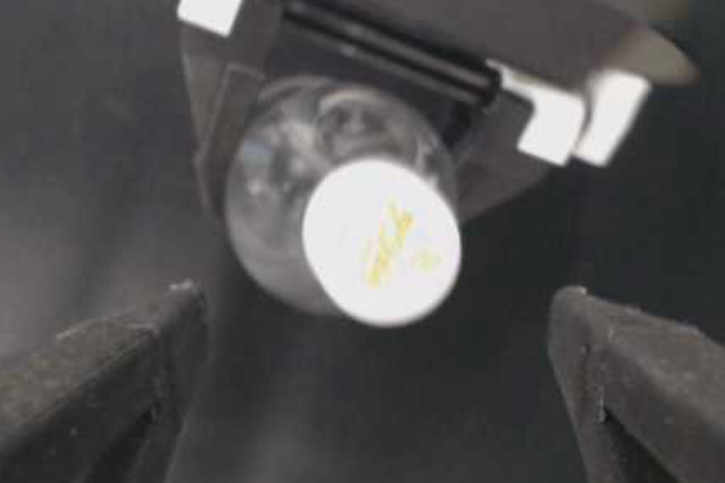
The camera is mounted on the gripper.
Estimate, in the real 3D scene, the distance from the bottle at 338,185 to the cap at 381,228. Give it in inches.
0.5 in

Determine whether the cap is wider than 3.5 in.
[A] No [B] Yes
[A] No

